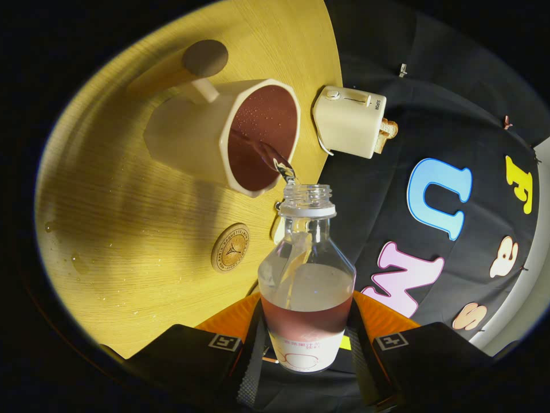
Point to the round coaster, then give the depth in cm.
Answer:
(230,248), 28.6 cm

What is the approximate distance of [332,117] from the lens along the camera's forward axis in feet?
1.11

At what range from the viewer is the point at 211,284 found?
272 millimetres

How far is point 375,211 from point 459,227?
370 millimetres

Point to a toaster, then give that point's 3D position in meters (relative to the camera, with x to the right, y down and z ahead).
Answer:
[348,121], at (0.140, -0.201, 0.325)

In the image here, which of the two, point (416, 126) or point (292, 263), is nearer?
point (292, 263)

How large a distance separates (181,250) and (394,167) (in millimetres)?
697

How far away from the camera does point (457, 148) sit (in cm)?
46.2

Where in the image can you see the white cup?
[225,135]

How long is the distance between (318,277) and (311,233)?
0.094 feet

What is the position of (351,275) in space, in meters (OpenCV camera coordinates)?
(0.044, 0.048, 0.098)

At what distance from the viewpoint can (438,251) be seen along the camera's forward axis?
0.48 metres

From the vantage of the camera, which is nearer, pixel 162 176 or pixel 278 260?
pixel 278 260

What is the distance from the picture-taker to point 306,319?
0.289ft

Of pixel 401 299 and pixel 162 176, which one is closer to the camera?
pixel 162 176

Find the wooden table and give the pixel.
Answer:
(128,229)

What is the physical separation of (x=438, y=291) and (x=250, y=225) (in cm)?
77.4

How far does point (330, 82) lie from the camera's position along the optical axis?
442mm

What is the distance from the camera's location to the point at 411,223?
532 millimetres

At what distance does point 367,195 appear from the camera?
0.60m

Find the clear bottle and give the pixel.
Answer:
[306, 276]

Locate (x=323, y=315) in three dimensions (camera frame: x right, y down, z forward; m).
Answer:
(0.025, 0.071, 0.087)
